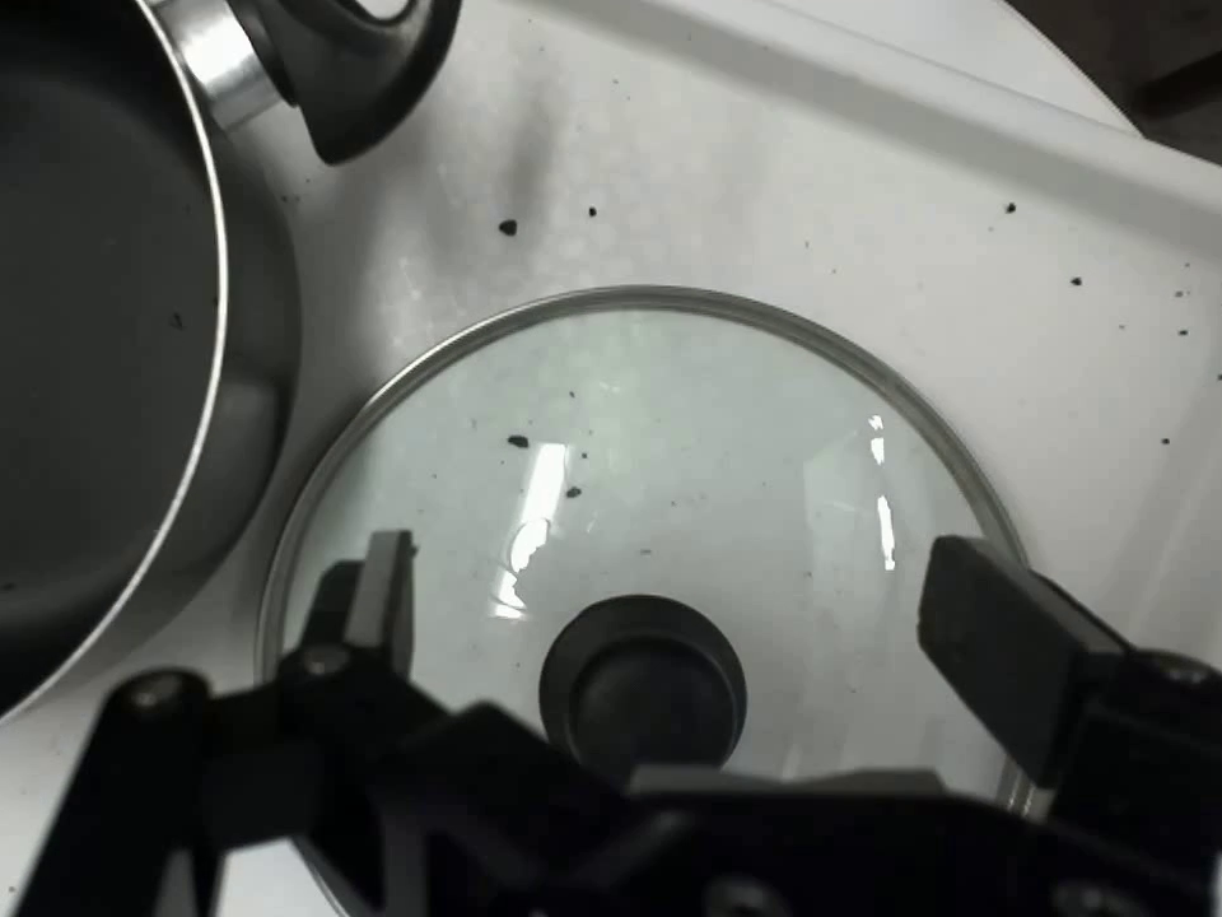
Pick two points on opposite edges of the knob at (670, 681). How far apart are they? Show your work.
True size ~ 5.6 cm
Edges: (540, 698), (741, 673)
Apparent size = sqrt((741 - 540)**2 + (698 - 673)**2) = 203 px
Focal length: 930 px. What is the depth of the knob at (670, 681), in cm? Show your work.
Depth = focal length * true size / apparent size = 930 * 5.6 / 203 = 25.7 cm
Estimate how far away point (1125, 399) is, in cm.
29.0
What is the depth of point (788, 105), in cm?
29.8
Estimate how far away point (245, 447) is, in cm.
25.2
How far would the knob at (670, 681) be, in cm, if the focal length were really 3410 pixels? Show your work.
Depth = focal length * true size / apparent size = 3410 * 5.6 / 203 = 94.1 cm
